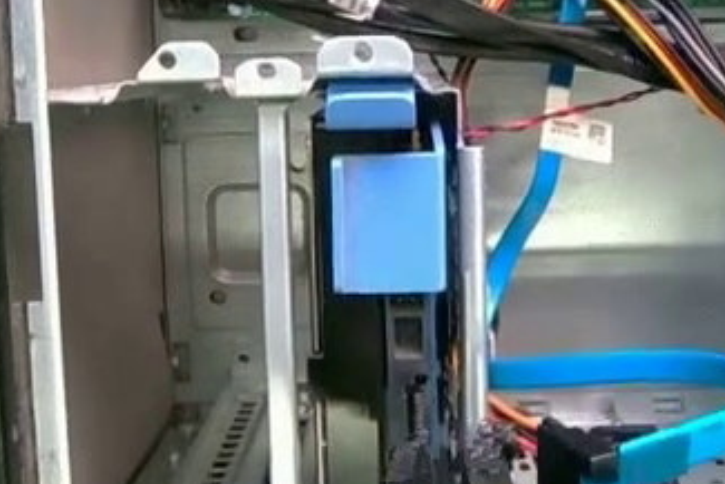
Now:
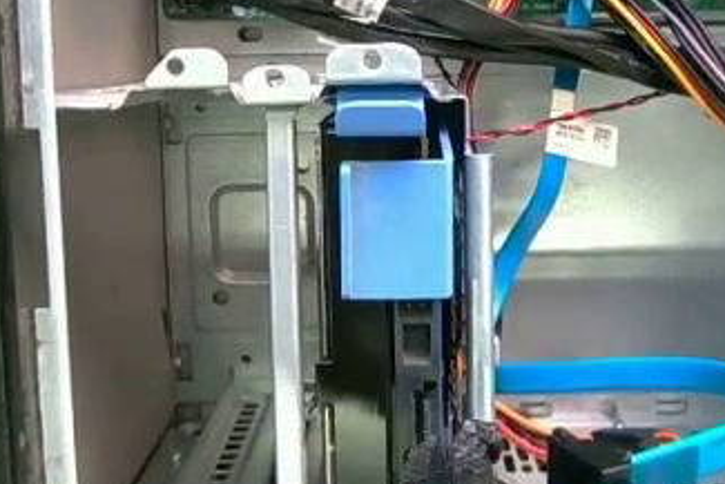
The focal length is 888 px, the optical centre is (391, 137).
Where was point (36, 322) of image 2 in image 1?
[29, 316]
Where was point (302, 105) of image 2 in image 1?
[294, 100]
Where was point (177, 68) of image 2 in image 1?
[169, 61]
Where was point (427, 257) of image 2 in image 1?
[419, 251]
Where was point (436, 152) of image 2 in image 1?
[427, 145]
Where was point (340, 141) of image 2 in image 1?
[330, 135]
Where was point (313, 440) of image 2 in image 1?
[308, 439]
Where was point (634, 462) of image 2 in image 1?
[622, 450]
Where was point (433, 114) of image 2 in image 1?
[425, 107]
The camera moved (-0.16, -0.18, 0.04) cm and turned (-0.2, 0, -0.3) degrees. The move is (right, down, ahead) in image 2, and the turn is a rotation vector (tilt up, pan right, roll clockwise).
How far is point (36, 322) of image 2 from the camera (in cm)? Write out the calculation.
Same point in image 1: (29, 316)
Lens distortion: small
With the camera's turn undone = (29, 316) rotated by (0.2, 0, 0.3) degrees = (28, 311)
Disparity in y = 311 - 322 = -11 px
Pixels from centre = 311 - 137 = 174 px
Depth = (focal length * move down - pixels from centre * move ahead) / disparity = (888 * (-0.18) - 174 * 0.04) / (-11) = (-159.84 - 6.96) / (-11) = -166.8 / (-11) = 15.2 cm
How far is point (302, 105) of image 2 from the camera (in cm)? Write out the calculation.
Same point in image 1: (294, 100)
Lens distortion: small
With the camera's turn undone = (294, 100) rotated by (0.2, 0, 0.3) degrees = (294, 96)
Disparity in y = 96 - 105 = -9 px, too small to triangulate
Depth by eye ≈ 16.5 cm
